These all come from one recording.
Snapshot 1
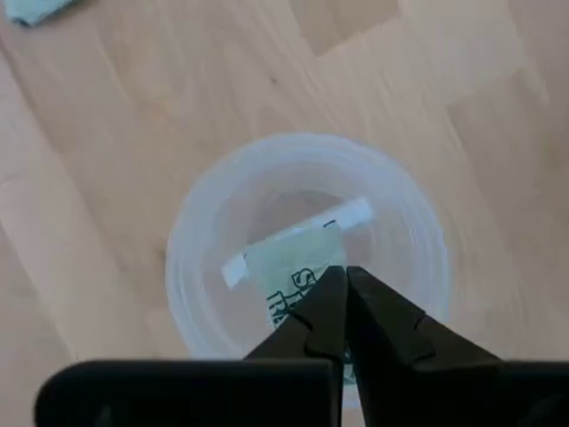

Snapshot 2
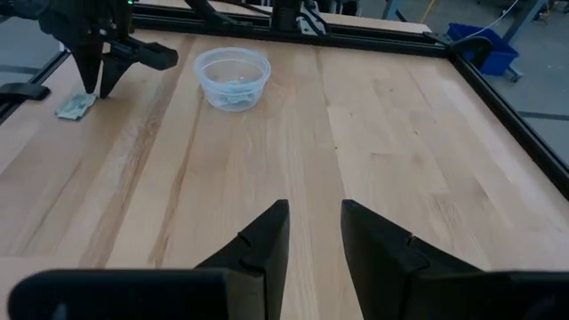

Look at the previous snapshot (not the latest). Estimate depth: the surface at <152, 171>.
20.1 cm

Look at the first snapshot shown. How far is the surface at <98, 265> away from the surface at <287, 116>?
12.7 cm

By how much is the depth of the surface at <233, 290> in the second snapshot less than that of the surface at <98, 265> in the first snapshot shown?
17.1 cm

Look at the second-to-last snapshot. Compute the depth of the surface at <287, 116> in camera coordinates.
19.2 cm

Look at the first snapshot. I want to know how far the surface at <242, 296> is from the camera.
16.2 cm

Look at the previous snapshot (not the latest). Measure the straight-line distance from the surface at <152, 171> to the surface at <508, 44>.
18.8 cm

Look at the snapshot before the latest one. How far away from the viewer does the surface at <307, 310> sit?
7.6 cm

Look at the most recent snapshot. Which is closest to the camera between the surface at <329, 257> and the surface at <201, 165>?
the surface at <329, 257>

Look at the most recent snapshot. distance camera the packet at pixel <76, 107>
38.1 cm

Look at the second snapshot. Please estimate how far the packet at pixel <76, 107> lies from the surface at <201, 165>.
20.3 cm

